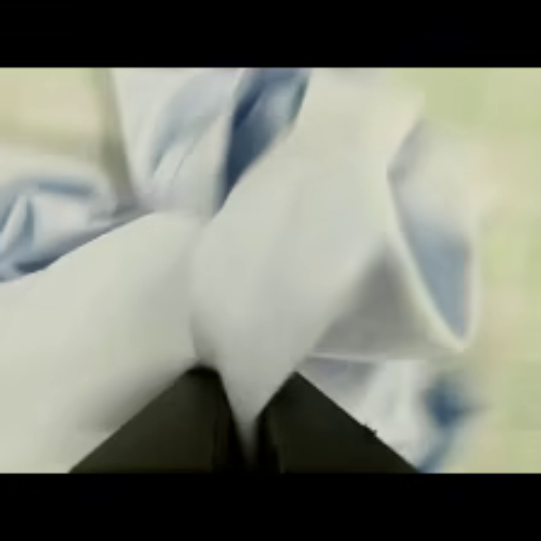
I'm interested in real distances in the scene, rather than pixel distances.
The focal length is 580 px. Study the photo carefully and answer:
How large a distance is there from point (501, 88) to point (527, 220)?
0.07m

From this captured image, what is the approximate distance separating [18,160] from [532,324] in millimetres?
278

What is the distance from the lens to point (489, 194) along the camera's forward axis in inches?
12.14

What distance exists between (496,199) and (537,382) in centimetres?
10.2

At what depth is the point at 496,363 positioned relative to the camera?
0.31 metres

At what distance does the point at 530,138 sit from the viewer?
0.30 meters

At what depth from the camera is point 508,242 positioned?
312 mm

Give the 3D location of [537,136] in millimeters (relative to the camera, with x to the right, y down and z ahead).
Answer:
(150, -76, 305)

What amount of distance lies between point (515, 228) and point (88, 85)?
0.23 meters

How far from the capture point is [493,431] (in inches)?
12.23

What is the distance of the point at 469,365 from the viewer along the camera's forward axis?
30.9 cm

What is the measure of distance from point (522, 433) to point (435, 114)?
6.99 inches

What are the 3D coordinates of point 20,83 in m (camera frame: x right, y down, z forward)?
(-0.112, -0.095, 0.281)

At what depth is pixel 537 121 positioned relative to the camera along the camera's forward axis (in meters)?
0.30

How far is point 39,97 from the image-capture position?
0.922ft

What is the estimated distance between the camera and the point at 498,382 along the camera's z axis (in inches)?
12.29

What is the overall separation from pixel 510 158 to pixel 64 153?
0.23 metres

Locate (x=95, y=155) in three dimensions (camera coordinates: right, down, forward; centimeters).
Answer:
(-7.6, -6.0, 28.2)
